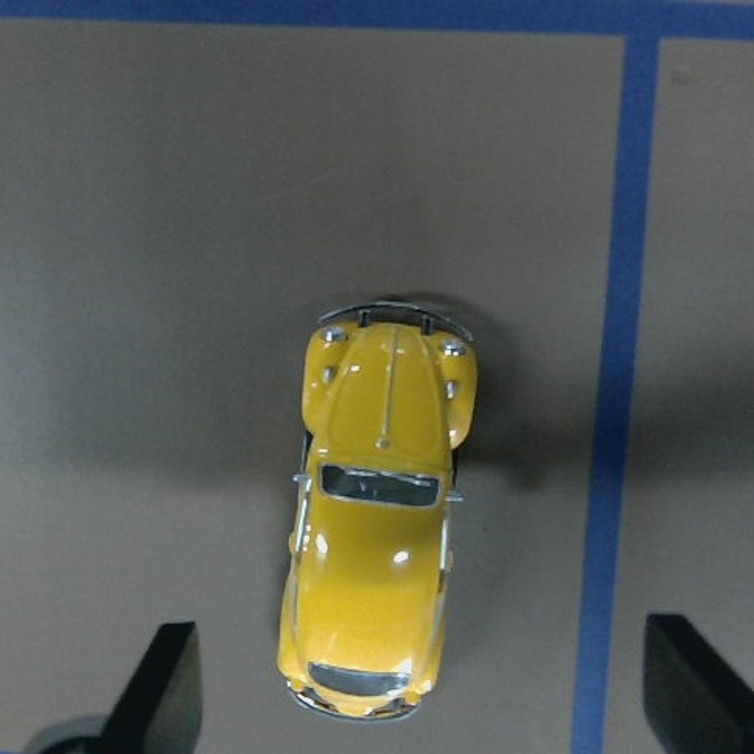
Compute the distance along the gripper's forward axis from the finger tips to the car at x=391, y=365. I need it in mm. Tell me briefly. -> The axial distance from the jaws to the car at x=391, y=365 is 39 millimetres.
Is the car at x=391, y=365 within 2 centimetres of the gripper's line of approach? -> No.
